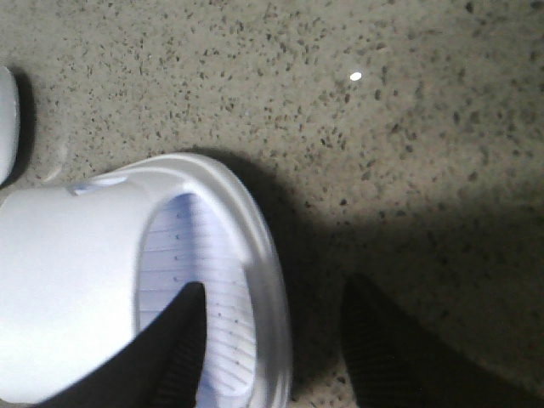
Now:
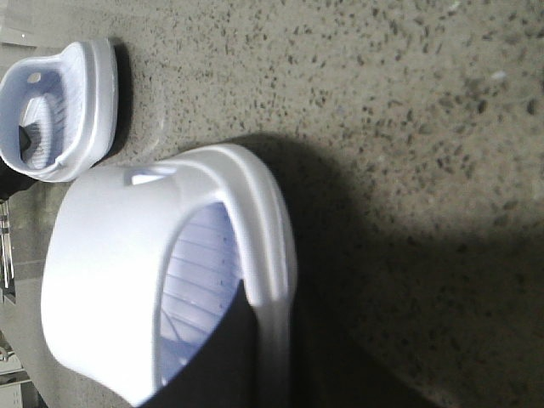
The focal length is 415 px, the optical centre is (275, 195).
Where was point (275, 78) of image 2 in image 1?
[189, 91]
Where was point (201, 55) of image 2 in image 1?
[114, 77]
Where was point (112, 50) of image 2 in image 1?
[12, 78]
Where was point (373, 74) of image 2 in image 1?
[270, 82]
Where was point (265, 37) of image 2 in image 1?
[178, 59]
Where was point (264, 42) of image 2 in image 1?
[177, 62]
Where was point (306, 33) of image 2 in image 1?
[214, 54]
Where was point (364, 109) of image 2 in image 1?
[265, 109]
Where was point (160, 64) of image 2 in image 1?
[68, 88]
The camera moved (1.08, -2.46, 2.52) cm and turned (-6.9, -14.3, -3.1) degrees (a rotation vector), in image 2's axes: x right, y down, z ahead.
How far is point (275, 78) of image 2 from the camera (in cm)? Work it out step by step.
In image 1: (189, 91)
Lens distortion: small
Corrected for the turn = (189, 91) rotated by (6.9, 14.3, 3.1) degrees = (300, 36)
Shift in y = 36 - 78 = -42 px
Pixels from centre = 36 - 195 = -159 px
Depth = (focal length * move down - pixels from centre * move ahead) / shift = (415 * (-2.46) - (-159) * 2.52) / (-42) = (-1020.9 - (-400.68)) / (-42) = -620.22 / (-42) = 14.8 cm
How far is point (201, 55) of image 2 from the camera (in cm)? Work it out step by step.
In image 1: (114, 77)
Lens distortion: small
Corrected for the turn = (114, 77) rotated by (6.9, 14.3, 3.1) degrees = (228, 24)
Shift in y = 24 - 55 = -31 px
Pixels from centre = 24 - 195 = -171 px
Depth = (focal length * move down - pixels from centre * move ahead) / shift = (415 * (-2.46) - (-171) * 2.52) / (-31) = (-1020.9 - (-430.92)) / (-31) = -589.98 / (-31) = 19.0 cm
